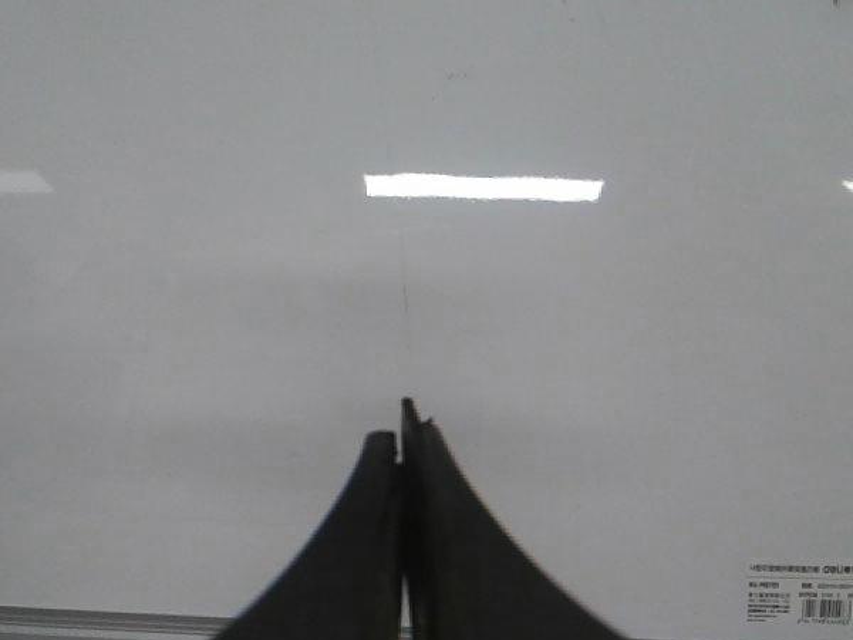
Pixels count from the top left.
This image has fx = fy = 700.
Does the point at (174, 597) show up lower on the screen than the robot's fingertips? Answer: yes
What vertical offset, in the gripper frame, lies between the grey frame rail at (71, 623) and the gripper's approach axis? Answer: 18.9 cm down
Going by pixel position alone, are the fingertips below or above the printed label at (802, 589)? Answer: above
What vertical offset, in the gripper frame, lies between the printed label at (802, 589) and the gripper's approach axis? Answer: 16.3 cm down
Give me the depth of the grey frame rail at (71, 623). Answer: 32.8 cm
